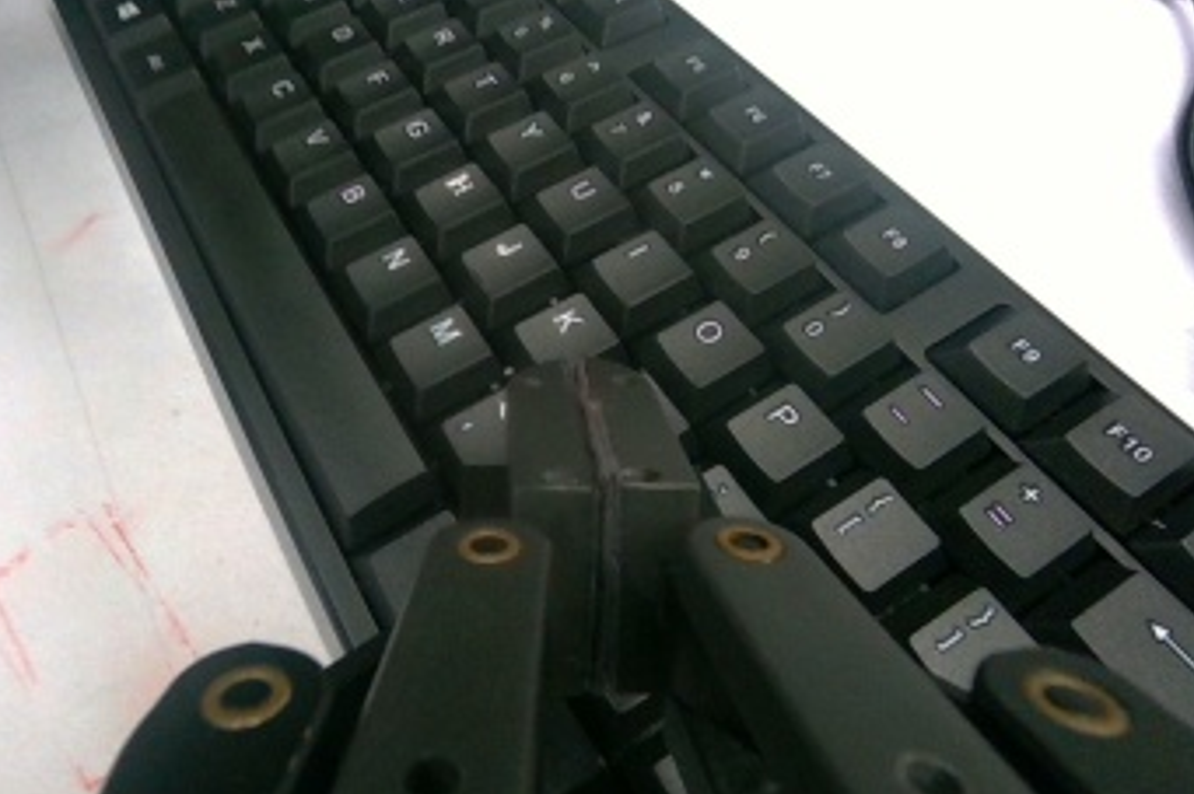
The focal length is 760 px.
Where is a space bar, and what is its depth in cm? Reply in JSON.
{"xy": [372, 480], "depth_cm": 11.9}
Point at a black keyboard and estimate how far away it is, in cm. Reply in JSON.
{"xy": [474, 176], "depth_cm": 14.8}
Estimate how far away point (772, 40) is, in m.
0.196
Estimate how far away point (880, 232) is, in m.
0.135
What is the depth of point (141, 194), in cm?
16.0
